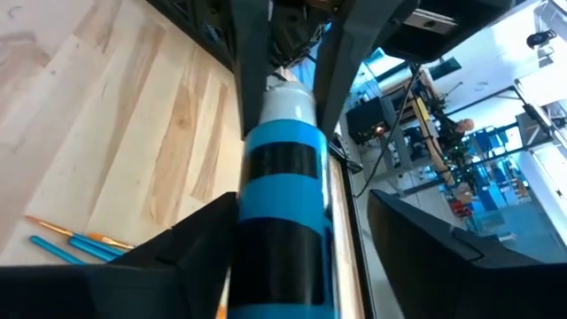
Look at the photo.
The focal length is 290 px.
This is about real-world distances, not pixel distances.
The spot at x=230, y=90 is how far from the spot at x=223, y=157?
14.5 cm
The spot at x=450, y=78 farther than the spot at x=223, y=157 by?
357.6 cm
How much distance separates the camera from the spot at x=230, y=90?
51.8 cm
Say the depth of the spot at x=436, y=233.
7.1 cm
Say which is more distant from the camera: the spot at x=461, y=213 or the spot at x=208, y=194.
the spot at x=461, y=213
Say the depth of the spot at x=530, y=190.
367.3 cm
